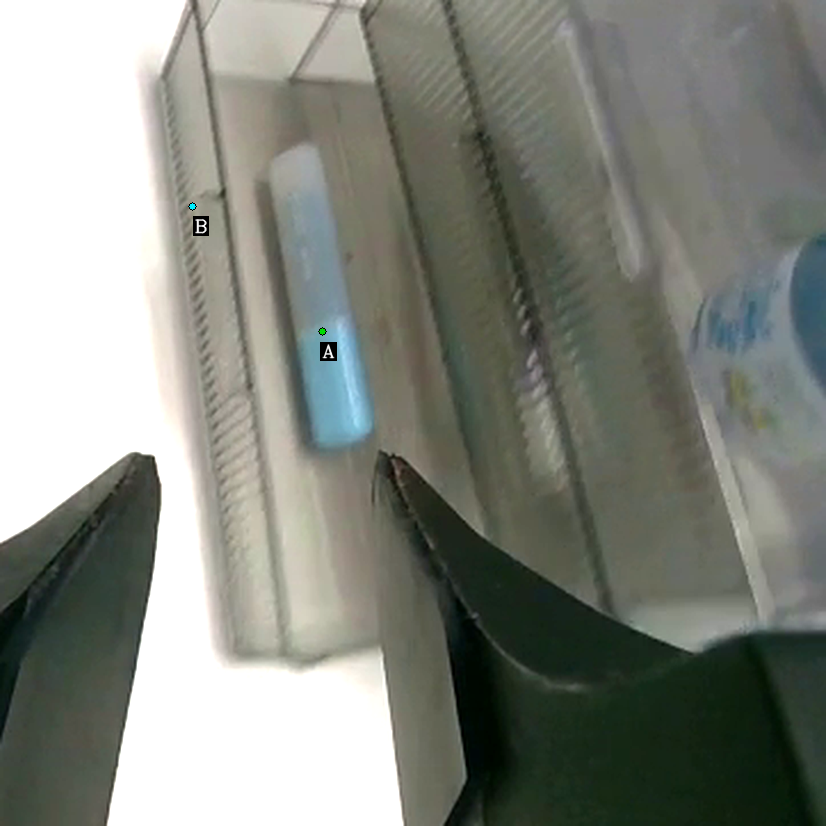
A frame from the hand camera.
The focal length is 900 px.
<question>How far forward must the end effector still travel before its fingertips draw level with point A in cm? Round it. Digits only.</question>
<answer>14</answer>
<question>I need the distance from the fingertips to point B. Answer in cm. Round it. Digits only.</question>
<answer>21</answer>
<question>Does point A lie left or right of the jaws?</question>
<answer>right</answer>
